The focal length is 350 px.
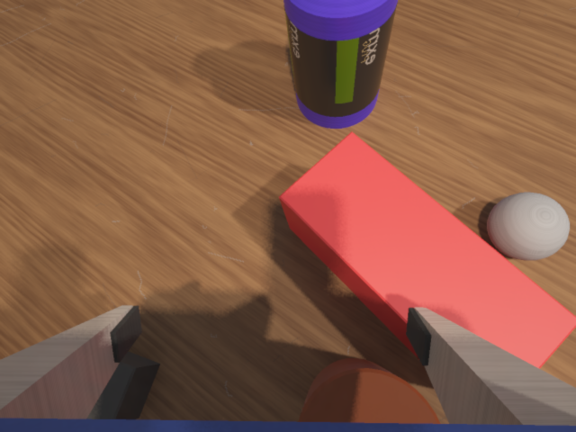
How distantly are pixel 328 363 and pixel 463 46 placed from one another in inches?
10.05

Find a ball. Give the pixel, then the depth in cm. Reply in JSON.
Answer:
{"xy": [528, 226], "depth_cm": 18.9}

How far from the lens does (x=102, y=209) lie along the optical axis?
0.26 m

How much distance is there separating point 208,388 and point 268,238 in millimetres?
100

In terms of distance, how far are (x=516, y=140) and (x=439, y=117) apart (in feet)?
0.17

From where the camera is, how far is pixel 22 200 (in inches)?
10.72

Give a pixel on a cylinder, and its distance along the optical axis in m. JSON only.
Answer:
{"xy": [364, 396], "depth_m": 0.140}

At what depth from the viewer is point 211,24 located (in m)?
0.31

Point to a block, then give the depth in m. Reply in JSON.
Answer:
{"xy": [417, 255], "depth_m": 0.168}

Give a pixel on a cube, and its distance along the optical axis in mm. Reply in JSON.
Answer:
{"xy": [126, 389], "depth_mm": 190}

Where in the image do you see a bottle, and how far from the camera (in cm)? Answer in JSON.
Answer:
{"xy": [338, 57], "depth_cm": 19.5}

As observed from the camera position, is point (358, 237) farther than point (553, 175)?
No

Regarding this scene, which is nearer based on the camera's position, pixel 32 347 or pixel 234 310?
pixel 32 347

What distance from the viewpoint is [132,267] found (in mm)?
245

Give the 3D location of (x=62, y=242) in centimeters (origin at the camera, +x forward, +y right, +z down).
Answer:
(25.7, -16.5, 1.9)

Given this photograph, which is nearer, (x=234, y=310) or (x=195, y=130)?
(x=234, y=310)

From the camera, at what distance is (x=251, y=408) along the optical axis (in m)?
0.21

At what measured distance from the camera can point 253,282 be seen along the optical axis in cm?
23.3

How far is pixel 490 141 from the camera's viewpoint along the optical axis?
24.6cm

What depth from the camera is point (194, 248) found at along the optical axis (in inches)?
9.63

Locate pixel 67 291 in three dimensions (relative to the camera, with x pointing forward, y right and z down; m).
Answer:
(0.245, -0.154, 0.052)

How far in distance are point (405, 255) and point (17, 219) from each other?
280 mm
